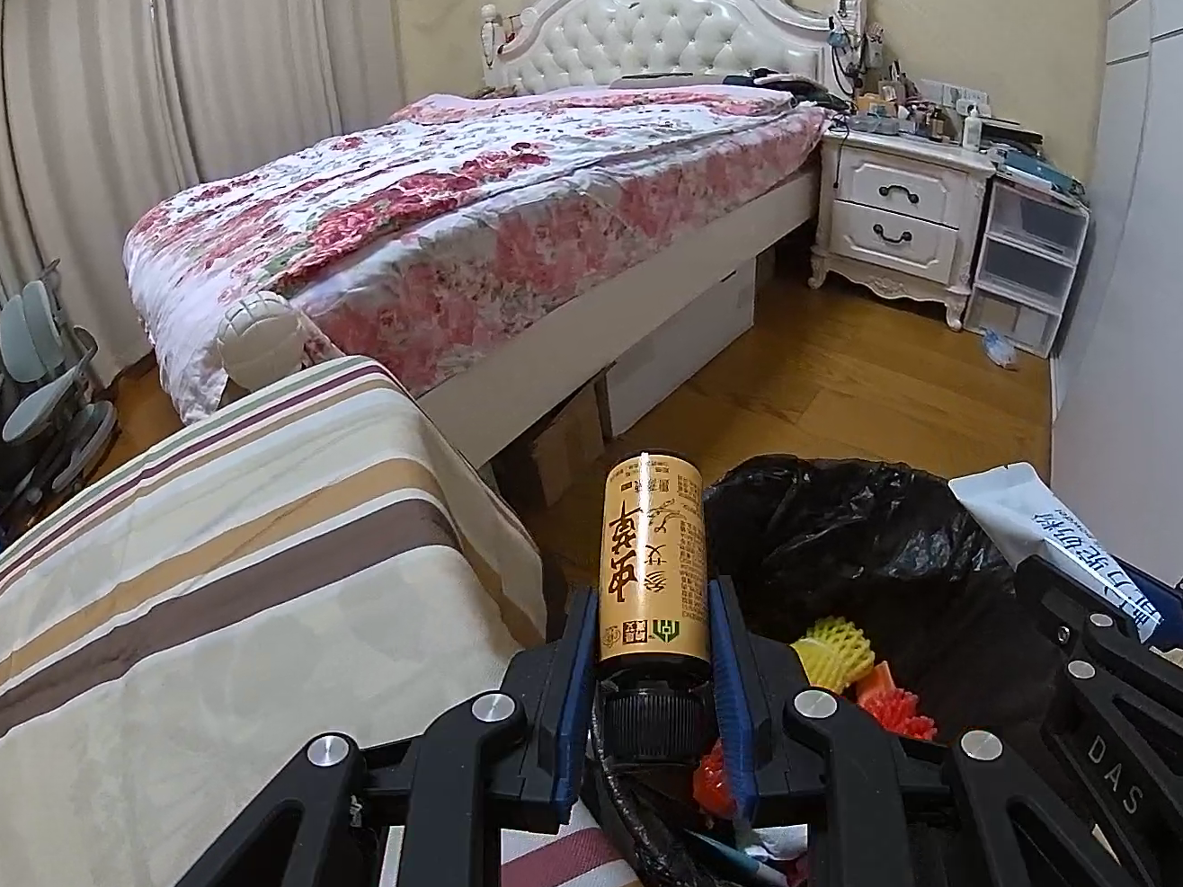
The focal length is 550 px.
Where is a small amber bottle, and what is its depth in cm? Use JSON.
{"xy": [651, 567], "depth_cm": 11.0}
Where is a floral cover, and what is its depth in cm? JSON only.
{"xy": [481, 212], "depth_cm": 64.4}
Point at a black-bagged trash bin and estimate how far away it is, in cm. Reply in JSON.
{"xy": [870, 525], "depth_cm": 31.1}
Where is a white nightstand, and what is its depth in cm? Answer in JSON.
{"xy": [904, 217], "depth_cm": 141.3}
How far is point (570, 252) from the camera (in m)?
0.794
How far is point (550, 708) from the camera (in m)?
0.080
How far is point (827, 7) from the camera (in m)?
1.389
